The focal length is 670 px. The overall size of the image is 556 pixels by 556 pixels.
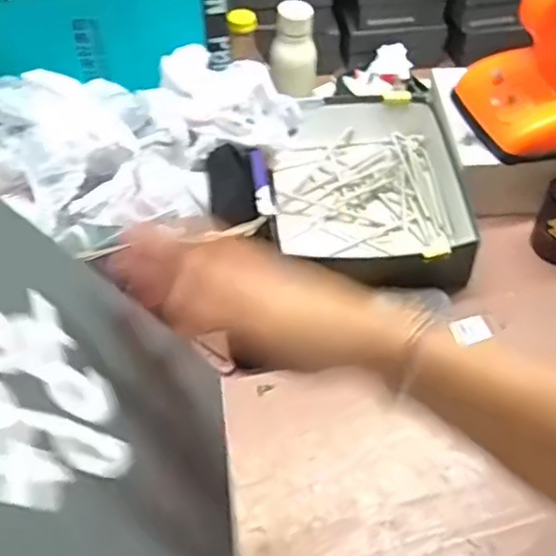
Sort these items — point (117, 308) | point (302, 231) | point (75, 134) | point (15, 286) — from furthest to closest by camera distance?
point (302, 231) → point (75, 134) → point (117, 308) → point (15, 286)

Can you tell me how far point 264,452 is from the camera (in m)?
0.776

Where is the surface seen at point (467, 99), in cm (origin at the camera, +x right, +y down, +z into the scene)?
(27.4, -25.7, 92.2)

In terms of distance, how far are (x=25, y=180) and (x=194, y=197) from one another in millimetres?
198

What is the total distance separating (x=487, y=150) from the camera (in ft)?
2.897

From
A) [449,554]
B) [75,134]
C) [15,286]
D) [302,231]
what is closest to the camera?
[15,286]

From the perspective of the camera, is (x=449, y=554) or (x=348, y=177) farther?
(x=348, y=177)

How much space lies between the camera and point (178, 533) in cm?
36.5

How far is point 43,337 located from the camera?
366 mm

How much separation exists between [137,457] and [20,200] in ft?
1.691

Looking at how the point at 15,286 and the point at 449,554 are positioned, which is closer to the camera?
the point at 15,286

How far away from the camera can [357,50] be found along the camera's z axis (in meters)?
1.122

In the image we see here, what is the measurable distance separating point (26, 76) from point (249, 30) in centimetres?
34.0

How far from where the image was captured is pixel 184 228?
0.857 meters

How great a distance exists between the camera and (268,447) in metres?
0.779

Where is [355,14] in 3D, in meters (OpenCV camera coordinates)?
(0.132, -0.451, 1.088)

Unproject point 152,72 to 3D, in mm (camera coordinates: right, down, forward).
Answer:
(-175, -286, 911)

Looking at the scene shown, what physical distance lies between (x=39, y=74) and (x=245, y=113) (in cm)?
25.4

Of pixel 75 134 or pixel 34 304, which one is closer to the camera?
pixel 34 304

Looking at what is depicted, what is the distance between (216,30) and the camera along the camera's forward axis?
0.902 metres

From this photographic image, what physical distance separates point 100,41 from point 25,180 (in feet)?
0.700

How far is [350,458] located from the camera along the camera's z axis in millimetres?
760

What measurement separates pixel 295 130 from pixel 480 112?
0.293 m
